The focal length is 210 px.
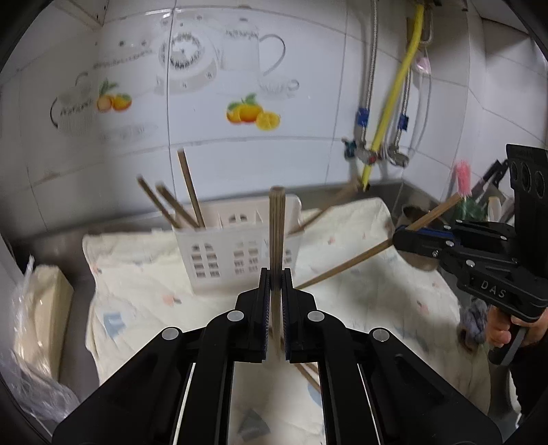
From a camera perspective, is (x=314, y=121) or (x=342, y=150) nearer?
(x=314, y=121)

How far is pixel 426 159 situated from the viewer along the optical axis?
0.504 m

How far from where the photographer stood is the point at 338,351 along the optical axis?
6.1 centimetres

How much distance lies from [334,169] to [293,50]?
28.5 centimetres

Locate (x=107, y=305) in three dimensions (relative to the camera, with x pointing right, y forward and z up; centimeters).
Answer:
(-29.6, 25.8, -14.7)

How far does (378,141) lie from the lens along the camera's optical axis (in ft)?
1.493

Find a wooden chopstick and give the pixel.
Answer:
[276,223]

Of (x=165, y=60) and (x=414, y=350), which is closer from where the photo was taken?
(x=165, y=60)

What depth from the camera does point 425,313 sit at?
0.312 metres

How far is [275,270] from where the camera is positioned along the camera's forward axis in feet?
0.390

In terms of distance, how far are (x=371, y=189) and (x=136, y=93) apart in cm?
57.9

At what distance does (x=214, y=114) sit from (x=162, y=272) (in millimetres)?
301

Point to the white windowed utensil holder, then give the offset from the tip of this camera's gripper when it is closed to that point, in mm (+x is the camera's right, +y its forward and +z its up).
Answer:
[240,246], offset (-51, 163, -2)

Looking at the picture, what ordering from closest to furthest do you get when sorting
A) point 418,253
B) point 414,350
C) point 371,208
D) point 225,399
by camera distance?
point 225,399 → point 418,253 → point 414,350 → point 371,208

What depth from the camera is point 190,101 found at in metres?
0.281

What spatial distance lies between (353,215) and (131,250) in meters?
0.515

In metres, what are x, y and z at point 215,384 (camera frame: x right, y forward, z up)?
(-0.018, 0.047, -0.048)

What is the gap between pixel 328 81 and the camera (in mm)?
348

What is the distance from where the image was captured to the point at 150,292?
0.312 m

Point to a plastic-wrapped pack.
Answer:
[34,308]

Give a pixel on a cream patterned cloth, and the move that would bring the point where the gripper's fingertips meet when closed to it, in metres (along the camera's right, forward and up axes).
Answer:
(137, 274), offset (-0.262, 0.197, -0.066)
